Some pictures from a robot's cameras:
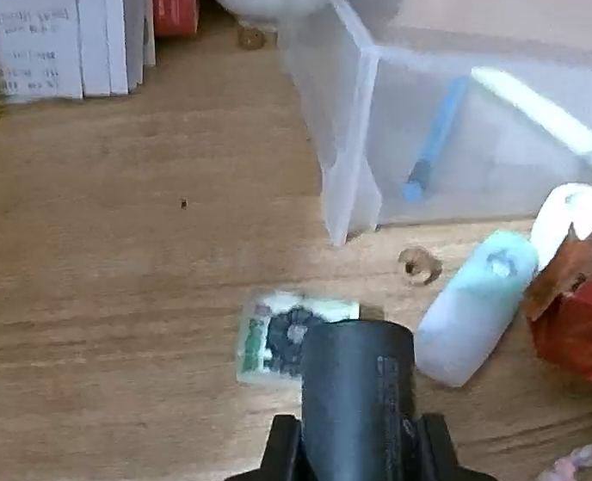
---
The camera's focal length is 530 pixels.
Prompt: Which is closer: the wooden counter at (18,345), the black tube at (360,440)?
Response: The black tube.

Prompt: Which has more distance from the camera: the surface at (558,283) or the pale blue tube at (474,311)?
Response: The pale blue tube at (474,311).

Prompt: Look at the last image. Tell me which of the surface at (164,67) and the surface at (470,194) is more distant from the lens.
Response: The surface at (164,67).

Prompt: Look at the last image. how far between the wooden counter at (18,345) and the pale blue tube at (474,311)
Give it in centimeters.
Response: About 15.2cm.

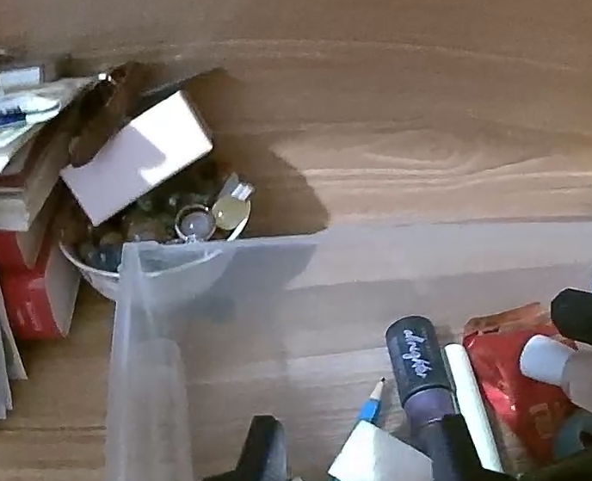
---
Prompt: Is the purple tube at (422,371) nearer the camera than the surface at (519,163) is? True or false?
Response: True.

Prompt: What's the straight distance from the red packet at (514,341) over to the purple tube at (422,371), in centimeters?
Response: About 5.4cm.

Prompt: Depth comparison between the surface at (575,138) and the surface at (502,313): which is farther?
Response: The surface at (575,138).

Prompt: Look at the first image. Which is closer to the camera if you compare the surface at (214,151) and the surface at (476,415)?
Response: The surface at (476,415).

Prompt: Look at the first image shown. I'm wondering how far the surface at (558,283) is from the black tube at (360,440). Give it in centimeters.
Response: About 7.4cm.

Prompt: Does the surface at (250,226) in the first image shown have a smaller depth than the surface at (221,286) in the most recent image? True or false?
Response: True.

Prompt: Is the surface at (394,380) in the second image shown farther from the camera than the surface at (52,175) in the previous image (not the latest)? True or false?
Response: True.

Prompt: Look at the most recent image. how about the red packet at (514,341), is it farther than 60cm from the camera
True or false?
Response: False.

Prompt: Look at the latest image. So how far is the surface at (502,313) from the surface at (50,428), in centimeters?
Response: About 24.3cm.

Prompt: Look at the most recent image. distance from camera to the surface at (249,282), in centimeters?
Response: About 24.0cm.

